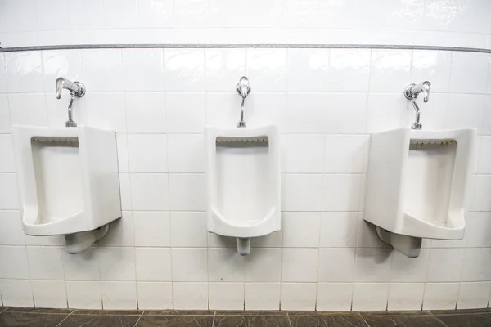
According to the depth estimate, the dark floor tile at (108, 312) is 122.4 cm from the camera.
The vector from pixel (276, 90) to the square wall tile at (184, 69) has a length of 46.9 cm.
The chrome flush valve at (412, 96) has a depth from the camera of 112.4 cm.
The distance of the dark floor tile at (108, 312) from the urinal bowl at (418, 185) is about 172.7 cm.
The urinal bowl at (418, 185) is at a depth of 109.5 cm.
